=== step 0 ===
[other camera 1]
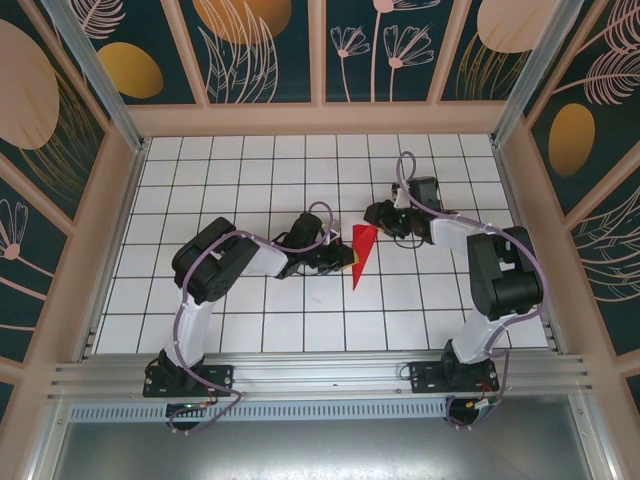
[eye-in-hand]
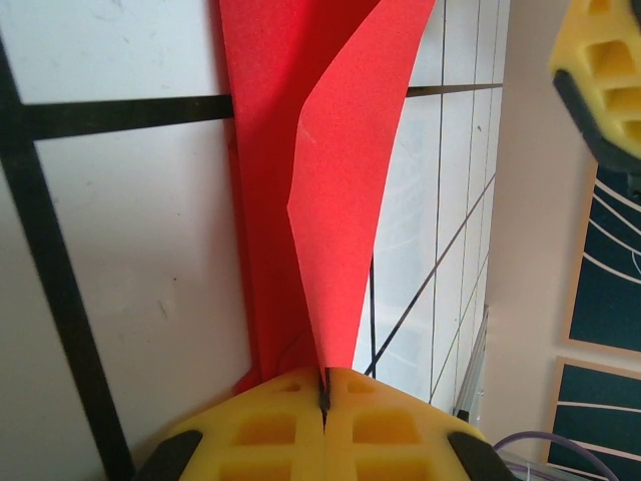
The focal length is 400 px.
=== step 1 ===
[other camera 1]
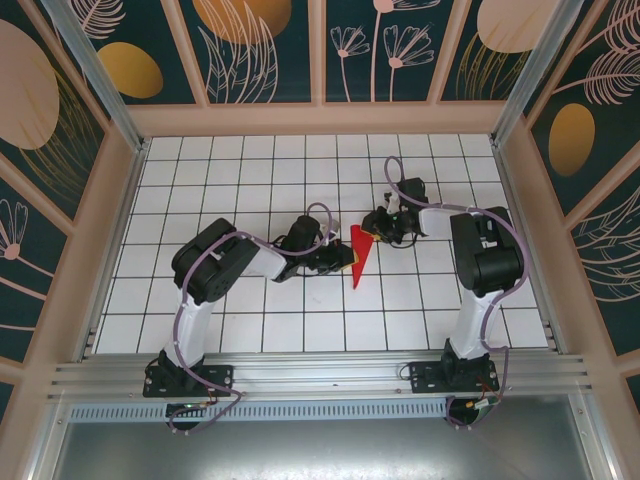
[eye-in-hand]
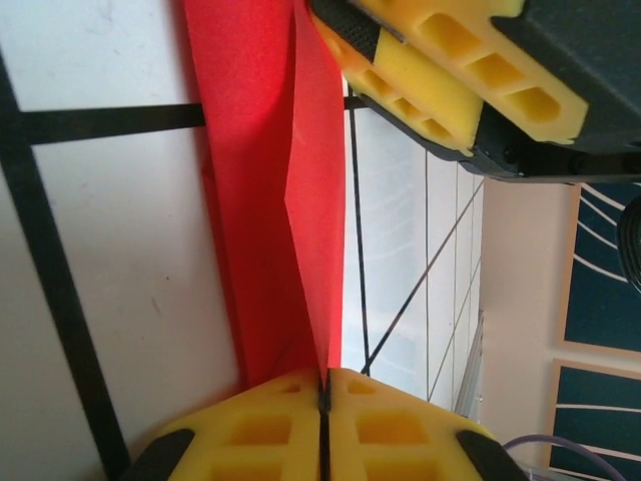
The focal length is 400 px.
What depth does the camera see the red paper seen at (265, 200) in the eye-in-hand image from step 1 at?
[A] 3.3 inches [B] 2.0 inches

A

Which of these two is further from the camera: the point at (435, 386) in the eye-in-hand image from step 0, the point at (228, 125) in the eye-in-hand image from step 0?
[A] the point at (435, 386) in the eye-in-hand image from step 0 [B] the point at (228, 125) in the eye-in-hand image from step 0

A

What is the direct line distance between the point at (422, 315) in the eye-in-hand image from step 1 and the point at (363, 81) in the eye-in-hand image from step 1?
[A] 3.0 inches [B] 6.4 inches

B

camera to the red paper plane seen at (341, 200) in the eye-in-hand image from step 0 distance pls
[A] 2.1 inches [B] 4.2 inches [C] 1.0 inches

B

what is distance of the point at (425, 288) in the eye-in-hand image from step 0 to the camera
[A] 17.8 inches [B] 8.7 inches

B

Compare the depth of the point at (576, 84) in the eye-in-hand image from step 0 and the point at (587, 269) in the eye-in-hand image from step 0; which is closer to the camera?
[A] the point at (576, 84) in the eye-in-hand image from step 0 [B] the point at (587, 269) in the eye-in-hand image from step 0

A

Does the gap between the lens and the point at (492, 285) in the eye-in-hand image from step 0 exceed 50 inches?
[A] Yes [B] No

B

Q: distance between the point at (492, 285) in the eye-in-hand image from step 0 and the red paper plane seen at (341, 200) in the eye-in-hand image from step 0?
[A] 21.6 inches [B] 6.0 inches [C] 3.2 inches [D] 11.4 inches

A

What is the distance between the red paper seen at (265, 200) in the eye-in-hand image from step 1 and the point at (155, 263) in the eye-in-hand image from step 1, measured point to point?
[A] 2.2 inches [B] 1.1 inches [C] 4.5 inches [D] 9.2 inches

B

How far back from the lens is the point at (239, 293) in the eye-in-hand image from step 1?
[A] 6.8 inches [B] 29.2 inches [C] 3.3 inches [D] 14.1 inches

C

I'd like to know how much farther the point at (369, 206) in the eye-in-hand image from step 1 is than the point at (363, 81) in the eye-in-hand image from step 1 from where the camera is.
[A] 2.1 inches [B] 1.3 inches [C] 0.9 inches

B

